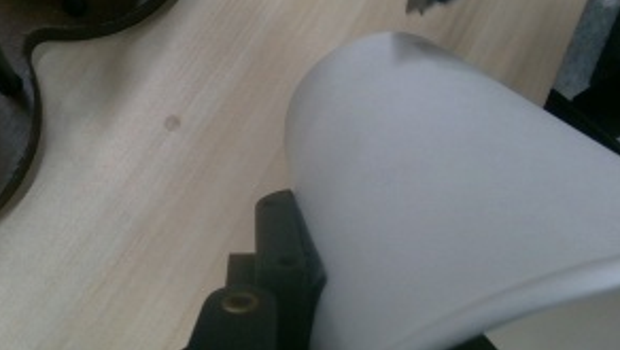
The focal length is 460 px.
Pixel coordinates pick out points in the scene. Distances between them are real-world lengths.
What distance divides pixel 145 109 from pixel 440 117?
0.133 m

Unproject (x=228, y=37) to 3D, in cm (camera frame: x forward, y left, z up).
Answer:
(19.6, 3.5, 5.8)

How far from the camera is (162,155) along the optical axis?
17.7 cm

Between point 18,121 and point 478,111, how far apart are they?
0.483ft

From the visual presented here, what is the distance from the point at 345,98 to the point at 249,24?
120mm

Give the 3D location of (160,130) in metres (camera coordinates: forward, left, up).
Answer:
(0.178, 0.059, 0.018)

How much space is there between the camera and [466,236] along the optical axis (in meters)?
0.057

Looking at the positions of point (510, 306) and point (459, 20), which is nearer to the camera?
point (510, 306)

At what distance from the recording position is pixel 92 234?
16.2 cm

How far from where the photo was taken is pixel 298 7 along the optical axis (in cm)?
21.0

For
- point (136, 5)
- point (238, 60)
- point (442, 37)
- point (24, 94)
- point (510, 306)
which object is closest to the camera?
point (510, 306)

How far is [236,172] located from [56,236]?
0.237 ft

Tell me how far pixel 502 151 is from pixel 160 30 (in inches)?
6.21

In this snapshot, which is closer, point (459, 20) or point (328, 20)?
point (328, 20)

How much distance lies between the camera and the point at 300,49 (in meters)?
0.207

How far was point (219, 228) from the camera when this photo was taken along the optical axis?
0.179m

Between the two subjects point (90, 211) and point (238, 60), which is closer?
point (90, 211)

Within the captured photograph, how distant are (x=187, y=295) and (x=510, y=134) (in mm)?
136

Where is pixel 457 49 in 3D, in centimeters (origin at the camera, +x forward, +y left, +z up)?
(23.8, -7.1, 6.1)

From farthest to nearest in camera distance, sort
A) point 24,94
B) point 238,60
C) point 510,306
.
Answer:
1. point 238,60
2. point 24,94
3. point 510,306

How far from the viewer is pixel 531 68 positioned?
9.95 inches

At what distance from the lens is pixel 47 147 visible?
0.162 metres

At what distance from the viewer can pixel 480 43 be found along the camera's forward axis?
0.244 m
